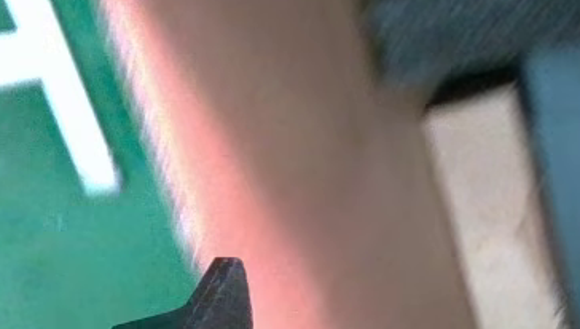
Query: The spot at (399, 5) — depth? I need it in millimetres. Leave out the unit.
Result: 322
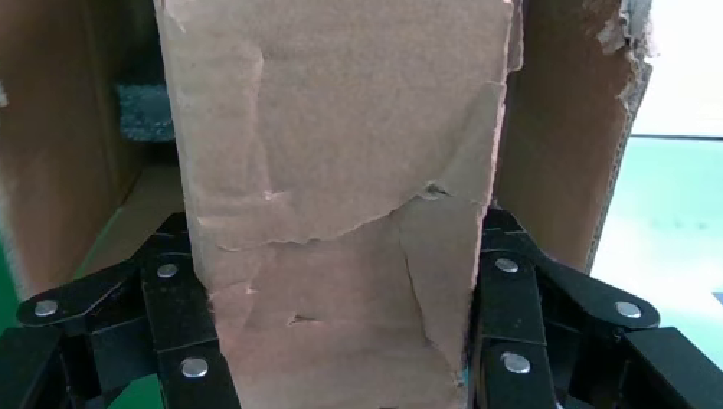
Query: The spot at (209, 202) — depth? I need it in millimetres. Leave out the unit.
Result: 108
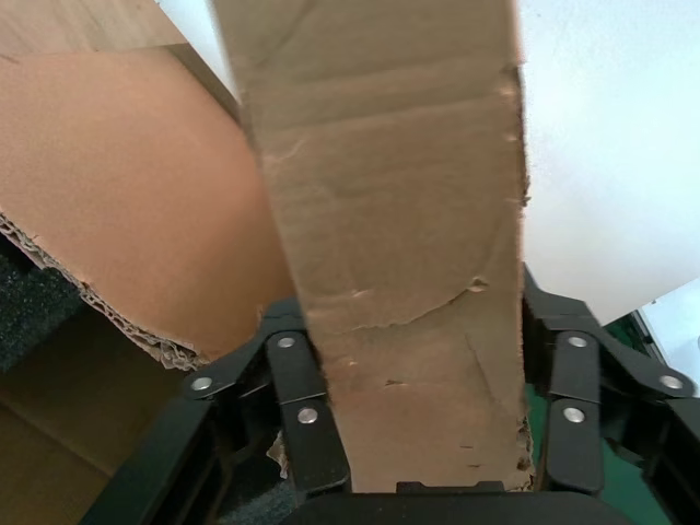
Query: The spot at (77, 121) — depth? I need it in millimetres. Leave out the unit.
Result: 200
